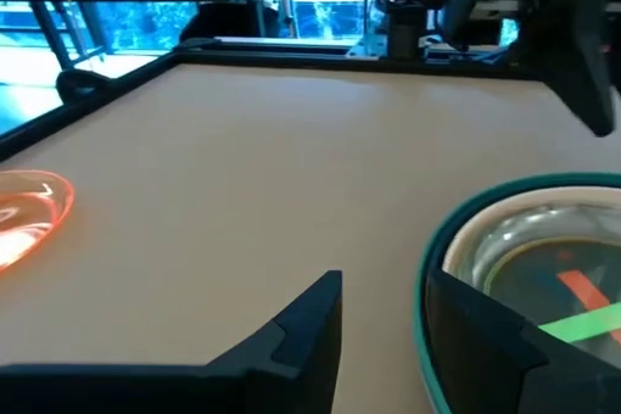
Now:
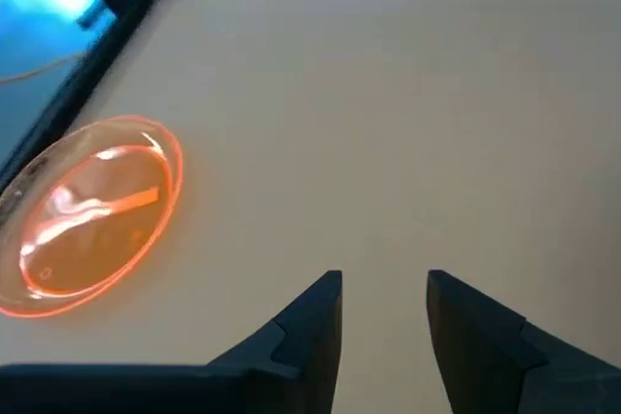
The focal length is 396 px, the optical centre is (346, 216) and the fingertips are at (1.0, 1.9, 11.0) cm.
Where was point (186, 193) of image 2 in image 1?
[64, 231]
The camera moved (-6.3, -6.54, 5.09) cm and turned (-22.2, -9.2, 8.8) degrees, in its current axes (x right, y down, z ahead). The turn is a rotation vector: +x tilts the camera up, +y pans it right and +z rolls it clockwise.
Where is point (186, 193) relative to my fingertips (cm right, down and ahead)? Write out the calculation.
Same point in image 1: (64, 231)
Lens distortion: small
With the camera's turn undone = (64, 231) rotated by (22.2, 9.2, -8.8) degrees = (136, 116)
Parallax in y = 116 - 193 = -77 px
Pixels from centre = 116 - 216 = -100 px
Depth = (focal length * move down - pixels from centre * move ahead) / parallax = (396 * (-6.54) - (-100) * 5.09) / (-77) = (-2589.84 - (-509)) / (-77) = -2080.84 / (-77) = 27.0 cm
Right of the camera = (x - centre x) * depth / focal length = (186 - 346) * 27.0 / 396 = -10.9 cm
Down from the camera = (y - centre y) * depth / focal length = (193 - 216) * 27.0 / 396 = -1.6 cm
Offset = (right, down, depth) - fingertips = (-10.9, -1.6, 27.0) - (1.0, 1.9, 11.0) = (-11.9, -3.5, 16.0) cm
Would closing now pinch that exact spot? no
